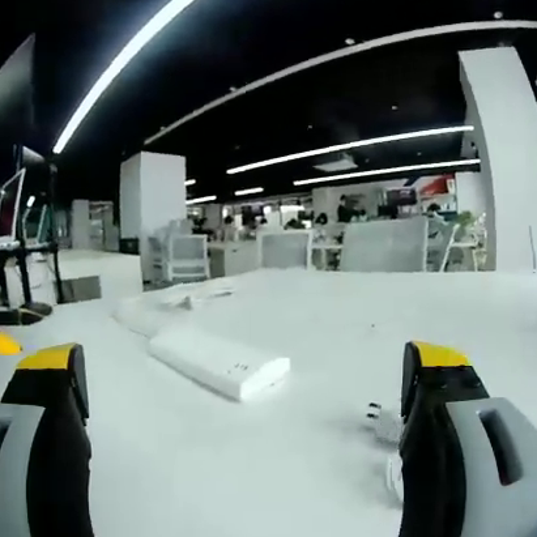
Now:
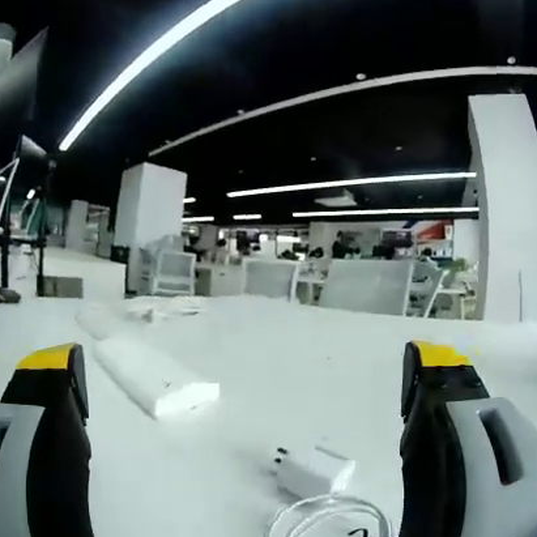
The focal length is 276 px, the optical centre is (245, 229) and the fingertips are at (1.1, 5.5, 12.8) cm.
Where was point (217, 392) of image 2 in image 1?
[288, 366]
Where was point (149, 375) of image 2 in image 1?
[219, 361]
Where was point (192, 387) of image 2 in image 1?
[267, 366]
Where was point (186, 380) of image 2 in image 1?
[260, 361]
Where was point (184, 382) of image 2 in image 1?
[260, 362]
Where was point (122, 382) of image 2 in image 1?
[189, 372]
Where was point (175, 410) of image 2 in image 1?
[257, 390]
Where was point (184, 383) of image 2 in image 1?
[260, 363]
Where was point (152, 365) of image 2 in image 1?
[217, 351]
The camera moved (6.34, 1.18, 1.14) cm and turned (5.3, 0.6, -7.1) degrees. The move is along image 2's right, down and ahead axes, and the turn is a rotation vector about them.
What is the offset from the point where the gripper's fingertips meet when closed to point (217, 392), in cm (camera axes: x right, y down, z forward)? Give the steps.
In image 1: (288, 366)
Lens distortion: too large to triangulate
Depth by eye ≈ 29.7 cm
Right of the camera ≈ -3.5 cm
Down from the camera ≈ 20.2 cm
Offset = (right, down, depth) - fingertips = (-3.5, 20.2, 29.7) - (1.1, 5.5, 12.8) = (-4.6, 14.7, 16.9) cm
Between the fingers? no
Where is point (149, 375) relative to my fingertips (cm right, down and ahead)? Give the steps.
In image 1: (219, 361)
Lens distortion: too large to triangulate
Depth by eye ≈ 28.9 cm
Right of the camera ≈ -11.8 cm
Down from the camera ≈ 17.9 cm
Offset = (right, down, depth) - fingertips = (-11.8, 17.9, 28.9) - (1.1, 5.5, 12.8) = (-12.9, 12.4, 16.1) cm
Between the fingers? no
